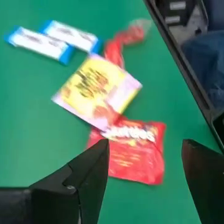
(1) How far does the camera sit from the flat yellow packet seen at (95, 91) in mm? A rough figure will do. Tell me briefly.
Solution: Roughly 238mm from the viewpoint.
(2) I want to know how far the flat yellow packet seen at (95, 91) is from the glossy red crinkled pouch seen at (132, 148). (Unit: mm) A rough figure will do. Tell me briefly.
Solution: Just about 79mm.
(3) Distance of the glossy red crinkled pouch seen at (132, 148) from the lens in mm? A rough figure will do. Tell me briefly.
Solution: About 214mm from the camera.
(4) Estimate the true distance between the spot at pixel (89, 135) and the spot at pixel (146, 83). (Unit: mm) A rough figure will do. Tell me briefly.
Solution: 105mm
(5) Estimate the camera's range to the spot at pixel (89, 135). (Unit: mm) A rough figure will do. Answer in a sentence.
Solution: I'd estimate 229mm.
